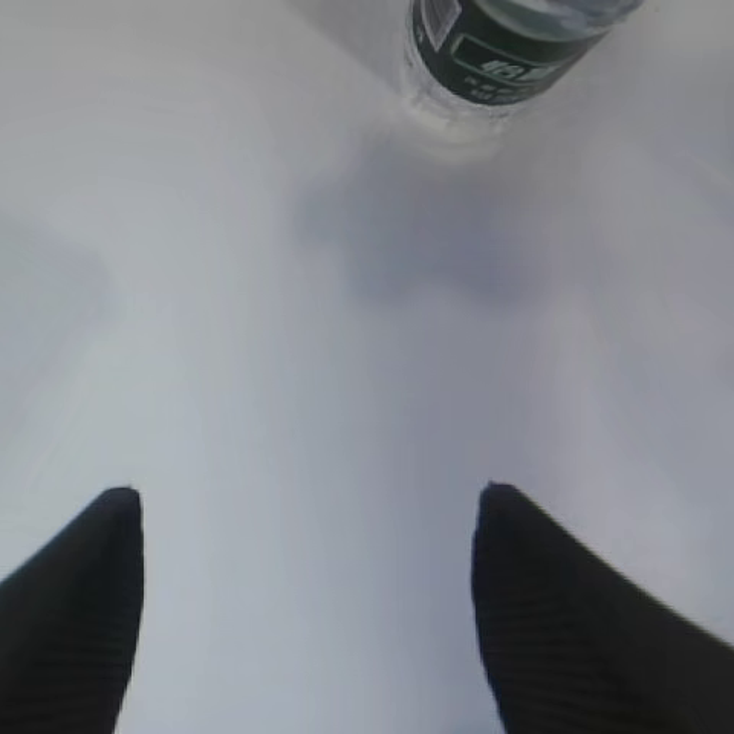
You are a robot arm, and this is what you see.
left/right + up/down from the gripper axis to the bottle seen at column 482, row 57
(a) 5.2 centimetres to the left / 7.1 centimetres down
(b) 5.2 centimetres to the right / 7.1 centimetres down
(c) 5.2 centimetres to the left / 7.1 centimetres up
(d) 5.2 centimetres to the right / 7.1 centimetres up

(d)

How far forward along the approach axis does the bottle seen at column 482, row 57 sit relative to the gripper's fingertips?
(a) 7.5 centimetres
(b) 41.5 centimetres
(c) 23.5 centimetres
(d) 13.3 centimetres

(d)

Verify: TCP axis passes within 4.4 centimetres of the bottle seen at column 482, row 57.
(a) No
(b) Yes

(a)

